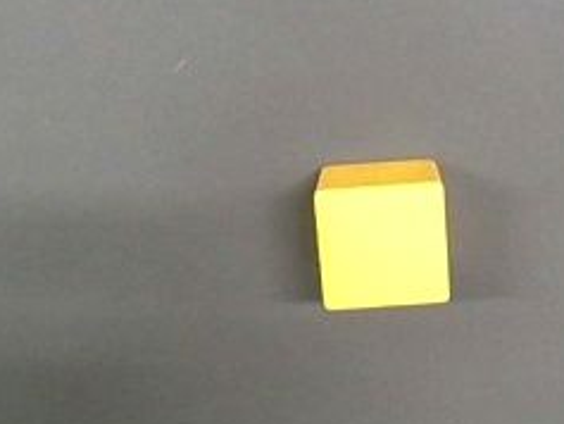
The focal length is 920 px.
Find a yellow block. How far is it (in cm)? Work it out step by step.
Pixel: (381, 215)
Edges: (377, 162), (386, 305)
Size in the image = √((386 - 377)² + (305 - 162)²) = 143 px
Real size ≈ 6.0 cm
Depth = focal length · real size / size in the image = 920 · 6.0 / 143 = 38.6 cm
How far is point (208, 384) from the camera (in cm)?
42.7
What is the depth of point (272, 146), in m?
0.402
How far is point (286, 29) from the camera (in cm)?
39.1
